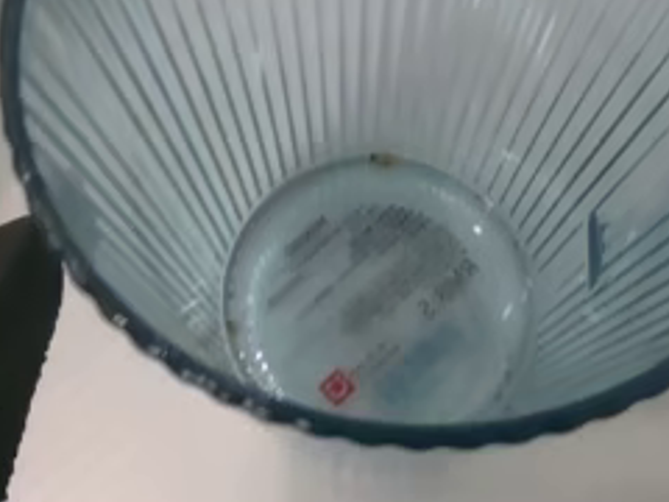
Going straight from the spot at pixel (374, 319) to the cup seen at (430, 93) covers four centimetres.
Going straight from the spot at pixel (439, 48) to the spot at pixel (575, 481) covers nine centimetres.
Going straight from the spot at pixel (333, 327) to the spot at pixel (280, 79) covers five centimetres.
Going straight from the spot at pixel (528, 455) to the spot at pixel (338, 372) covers five centimetres.
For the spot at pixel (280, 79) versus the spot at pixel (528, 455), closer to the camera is the spot at pixel (280, 79).
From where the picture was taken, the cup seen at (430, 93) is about fifteen centimetres away.
